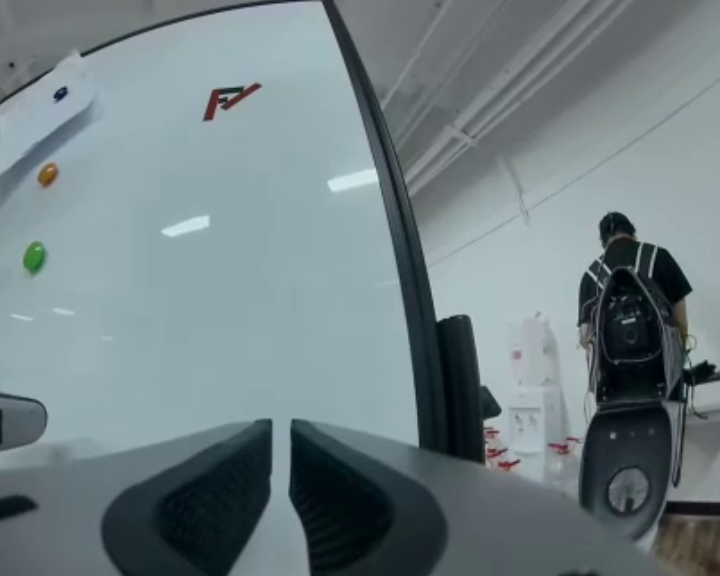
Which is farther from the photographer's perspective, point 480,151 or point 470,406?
point 480,151

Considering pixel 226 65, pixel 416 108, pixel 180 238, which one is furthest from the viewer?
pixel 416 108

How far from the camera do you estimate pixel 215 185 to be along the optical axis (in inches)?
7.68

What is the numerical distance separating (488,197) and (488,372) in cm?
158.4

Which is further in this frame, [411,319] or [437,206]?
[437,206]

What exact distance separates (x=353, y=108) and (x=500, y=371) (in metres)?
2.415

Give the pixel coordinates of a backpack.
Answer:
(629, 304)

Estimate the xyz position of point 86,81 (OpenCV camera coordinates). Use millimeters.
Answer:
(-409, -350, 225)

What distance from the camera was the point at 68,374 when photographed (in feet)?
0.410

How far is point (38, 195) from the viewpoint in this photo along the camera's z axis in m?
0.159

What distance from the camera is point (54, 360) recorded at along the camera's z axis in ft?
0.407

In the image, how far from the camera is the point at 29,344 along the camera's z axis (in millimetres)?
120

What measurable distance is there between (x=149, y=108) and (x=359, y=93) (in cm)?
24.2

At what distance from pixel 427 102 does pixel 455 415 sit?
306.3cm

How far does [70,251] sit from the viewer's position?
0.152 meters

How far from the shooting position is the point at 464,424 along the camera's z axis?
0.528 ft

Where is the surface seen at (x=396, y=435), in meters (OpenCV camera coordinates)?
(0.026, 0.092, 0.163)

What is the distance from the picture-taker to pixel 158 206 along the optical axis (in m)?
0.180
